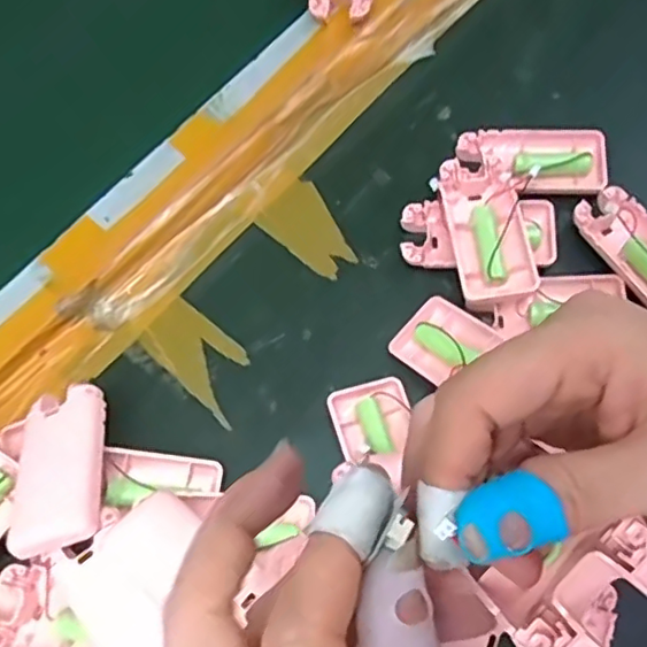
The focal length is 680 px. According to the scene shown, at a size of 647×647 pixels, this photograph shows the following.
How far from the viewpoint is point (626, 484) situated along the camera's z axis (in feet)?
0.502

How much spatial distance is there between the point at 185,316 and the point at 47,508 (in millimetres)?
144

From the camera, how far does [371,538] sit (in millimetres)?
155

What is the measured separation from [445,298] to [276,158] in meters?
0.158

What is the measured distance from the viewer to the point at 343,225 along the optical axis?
1.490 feet

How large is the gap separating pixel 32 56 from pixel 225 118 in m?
0.245

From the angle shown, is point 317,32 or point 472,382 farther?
point 317,32

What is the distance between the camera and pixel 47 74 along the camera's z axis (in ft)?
2.036

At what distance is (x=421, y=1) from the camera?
1.611ft

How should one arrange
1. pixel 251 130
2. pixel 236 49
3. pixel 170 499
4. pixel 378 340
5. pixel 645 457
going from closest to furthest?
pixel 645 457 < pixel 170 499 < pixel 378 340 < pixel 251 130 < pixel 236 49

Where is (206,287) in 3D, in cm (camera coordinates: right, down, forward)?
(-7.3, -2.1, 44.9)

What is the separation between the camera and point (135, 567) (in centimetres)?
33.7

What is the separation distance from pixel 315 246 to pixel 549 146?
167 mm

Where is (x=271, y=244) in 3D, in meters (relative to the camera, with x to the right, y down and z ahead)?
(-0.032, -0.050, 0.455)

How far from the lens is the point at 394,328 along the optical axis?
0.414 m

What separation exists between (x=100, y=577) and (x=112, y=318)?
167mm

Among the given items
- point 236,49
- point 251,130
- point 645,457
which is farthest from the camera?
point 236,49

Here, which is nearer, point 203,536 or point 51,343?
point 203,536

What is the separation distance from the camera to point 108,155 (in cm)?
63.5

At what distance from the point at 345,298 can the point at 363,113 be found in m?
0.140

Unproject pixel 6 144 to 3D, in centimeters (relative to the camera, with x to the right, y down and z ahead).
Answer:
(-26.2, -14.7, 62.4)

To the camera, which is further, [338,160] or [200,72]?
[200,72]

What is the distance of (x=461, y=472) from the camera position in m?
0.167
